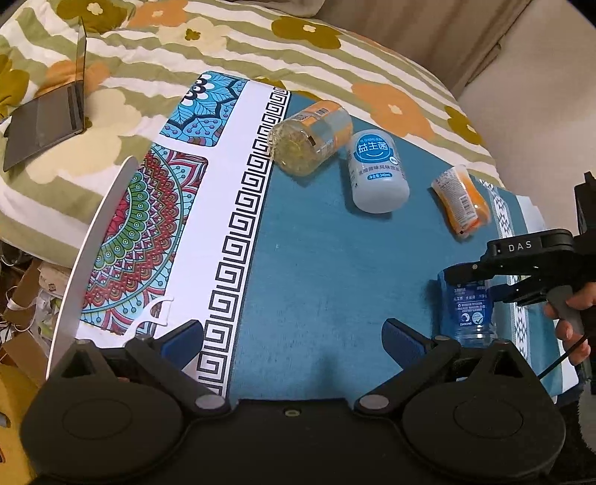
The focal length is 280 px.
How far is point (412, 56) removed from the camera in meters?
1.066

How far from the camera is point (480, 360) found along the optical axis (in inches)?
2.90

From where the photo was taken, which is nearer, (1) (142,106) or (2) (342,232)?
(2) (342,232)

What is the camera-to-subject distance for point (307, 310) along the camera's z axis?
0.781ft

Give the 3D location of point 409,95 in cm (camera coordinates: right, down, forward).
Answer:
(41.8, -58.3, 80.4)

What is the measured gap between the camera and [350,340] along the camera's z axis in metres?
0.240

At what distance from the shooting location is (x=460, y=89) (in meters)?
1.088

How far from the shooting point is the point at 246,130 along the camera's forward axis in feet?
0.953

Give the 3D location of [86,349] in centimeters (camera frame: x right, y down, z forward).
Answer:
(-7.4, 3.2, 7.6)

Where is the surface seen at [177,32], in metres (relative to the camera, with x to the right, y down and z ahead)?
(-0.374, -0.736, 0.619)

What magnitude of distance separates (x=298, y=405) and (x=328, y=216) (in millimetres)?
234

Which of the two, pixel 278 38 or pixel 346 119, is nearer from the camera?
pixel 346 119

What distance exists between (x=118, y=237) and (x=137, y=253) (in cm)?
2.2

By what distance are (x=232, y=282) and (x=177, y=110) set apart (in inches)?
8.34

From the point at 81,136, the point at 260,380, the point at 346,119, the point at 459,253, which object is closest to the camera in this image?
the point at 260,380

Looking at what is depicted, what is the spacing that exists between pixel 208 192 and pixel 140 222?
71mm

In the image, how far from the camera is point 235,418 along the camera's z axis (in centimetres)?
5.6

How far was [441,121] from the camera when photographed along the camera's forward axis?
32.00 inches

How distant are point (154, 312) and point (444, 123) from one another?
105.0 cm

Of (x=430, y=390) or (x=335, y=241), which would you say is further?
(x=335, y=241)

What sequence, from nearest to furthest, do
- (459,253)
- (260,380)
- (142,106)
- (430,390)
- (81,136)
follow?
(430,390) → (260,380) → (459,253) → (81,136) → (142,106)

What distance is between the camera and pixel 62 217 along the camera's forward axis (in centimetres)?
41.3

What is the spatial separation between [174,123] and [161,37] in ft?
2.269
